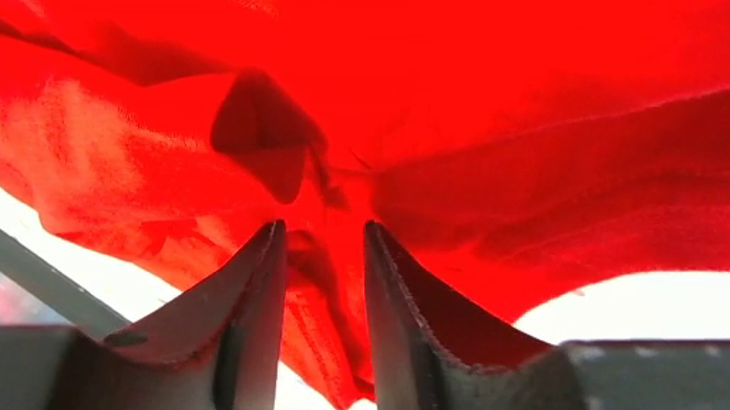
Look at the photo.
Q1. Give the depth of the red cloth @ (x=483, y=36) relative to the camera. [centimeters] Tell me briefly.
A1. I'd estimate 10.0 cm.

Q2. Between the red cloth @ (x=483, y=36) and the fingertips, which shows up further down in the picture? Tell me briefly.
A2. The fingertips are further down in the picture.

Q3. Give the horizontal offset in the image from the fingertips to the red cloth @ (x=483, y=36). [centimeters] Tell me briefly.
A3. From here, 2.9 cm to the right.

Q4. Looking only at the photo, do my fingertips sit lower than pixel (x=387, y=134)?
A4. Yes.

